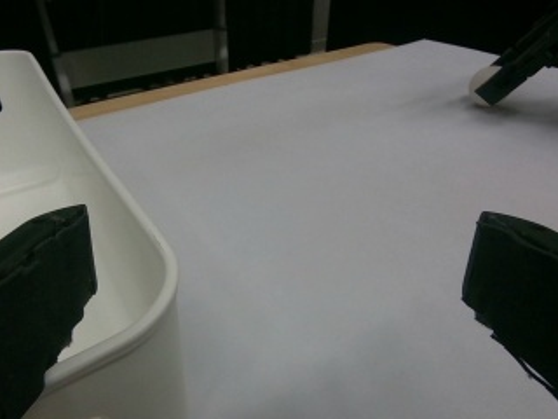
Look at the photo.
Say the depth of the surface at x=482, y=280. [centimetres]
That's 8.2 centimetres.

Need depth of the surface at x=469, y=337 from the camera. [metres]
Depth: 0.196 metres.

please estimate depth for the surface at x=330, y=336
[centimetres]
About 19.2 centimetres from the camera.

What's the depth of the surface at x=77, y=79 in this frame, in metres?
About 1.569 metres from the camera.

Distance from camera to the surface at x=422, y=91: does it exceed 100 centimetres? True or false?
False

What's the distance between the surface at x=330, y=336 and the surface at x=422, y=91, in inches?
Roughly 14.8 inches.

